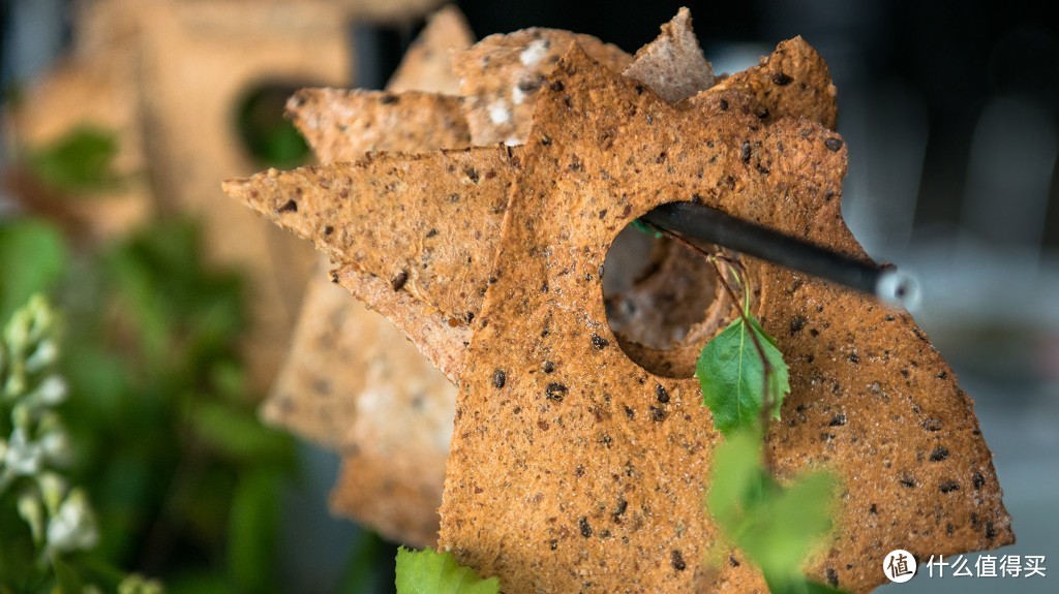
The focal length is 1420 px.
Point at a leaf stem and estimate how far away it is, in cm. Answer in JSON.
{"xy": [742, 310], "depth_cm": 21.7}
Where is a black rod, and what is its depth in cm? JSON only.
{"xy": [783, 250], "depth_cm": 20.2}
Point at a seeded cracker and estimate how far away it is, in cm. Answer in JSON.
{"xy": [605, 410], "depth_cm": 22.3}
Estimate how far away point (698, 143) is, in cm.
22.2
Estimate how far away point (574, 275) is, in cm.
22.3
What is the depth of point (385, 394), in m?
0.302
